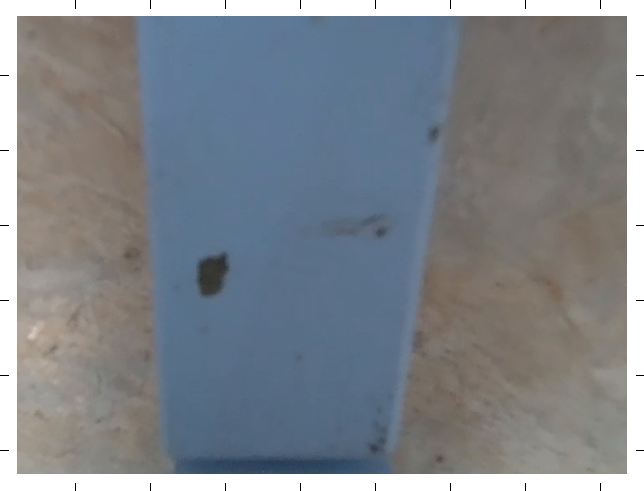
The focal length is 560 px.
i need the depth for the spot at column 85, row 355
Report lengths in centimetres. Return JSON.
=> {"result_cm": 7.5}
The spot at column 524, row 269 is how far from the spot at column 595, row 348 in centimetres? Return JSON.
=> {"result_cm": 1.7}
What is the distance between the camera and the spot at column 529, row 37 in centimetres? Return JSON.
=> {"result_cm": 6.7}
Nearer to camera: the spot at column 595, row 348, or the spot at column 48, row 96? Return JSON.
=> {"result": "spot at column 48, row 96"}
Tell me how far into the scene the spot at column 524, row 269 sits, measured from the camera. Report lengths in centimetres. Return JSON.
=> {"result_cm": 7.9}
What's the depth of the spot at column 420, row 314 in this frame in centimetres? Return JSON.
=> {"result_cm": 7.9}
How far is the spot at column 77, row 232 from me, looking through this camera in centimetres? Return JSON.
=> {"result_cm": 6.8}
